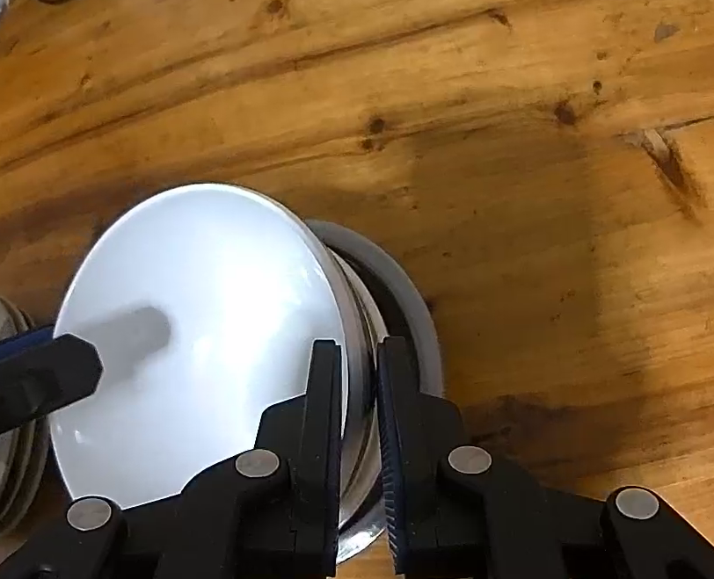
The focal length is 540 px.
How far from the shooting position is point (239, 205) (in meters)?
0.149

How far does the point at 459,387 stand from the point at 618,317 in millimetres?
65

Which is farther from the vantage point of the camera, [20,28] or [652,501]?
[20,28]

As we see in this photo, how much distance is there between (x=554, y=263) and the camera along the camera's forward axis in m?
0.200

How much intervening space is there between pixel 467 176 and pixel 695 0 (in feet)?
0.547

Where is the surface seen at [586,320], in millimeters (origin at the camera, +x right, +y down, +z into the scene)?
(84, 13, 188)

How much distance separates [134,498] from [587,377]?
6.20 inches

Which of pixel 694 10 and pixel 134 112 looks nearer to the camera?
pixel 694 10

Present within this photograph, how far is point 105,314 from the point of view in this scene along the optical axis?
0.558 ft

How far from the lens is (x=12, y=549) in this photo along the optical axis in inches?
9.20

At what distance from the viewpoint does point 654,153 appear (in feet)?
0.654

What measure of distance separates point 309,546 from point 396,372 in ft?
0.151

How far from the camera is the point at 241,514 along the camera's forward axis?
0.241ft

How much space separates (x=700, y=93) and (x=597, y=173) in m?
0.070

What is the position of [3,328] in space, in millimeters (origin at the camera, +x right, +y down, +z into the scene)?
(-189, 27, 247)

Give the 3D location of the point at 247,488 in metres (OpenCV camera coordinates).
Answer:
(-0.016, 0.030, 0.077)

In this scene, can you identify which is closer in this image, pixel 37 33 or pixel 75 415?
pixel 75 415

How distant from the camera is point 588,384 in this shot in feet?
0.590

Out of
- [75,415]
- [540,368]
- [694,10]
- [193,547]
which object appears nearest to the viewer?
[193,547]

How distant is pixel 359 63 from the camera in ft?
0.894

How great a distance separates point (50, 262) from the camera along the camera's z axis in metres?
0.300

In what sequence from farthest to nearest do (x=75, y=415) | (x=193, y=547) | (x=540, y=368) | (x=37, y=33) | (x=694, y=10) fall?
1. (x=37, y=33)
2. (x=694, y=10)
3. (x=540, y=368)
4. (x=75, y=415)
5. (x=193, y=547)

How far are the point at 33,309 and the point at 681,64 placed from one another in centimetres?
38.2
